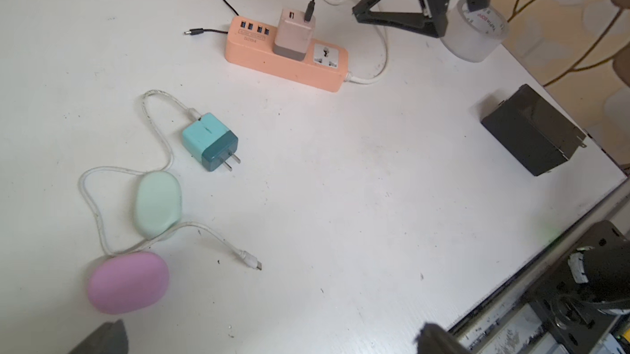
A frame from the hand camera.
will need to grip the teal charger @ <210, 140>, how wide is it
Roughly 5cm.
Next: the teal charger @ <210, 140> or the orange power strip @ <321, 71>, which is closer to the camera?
The teal charger is the nearer one.
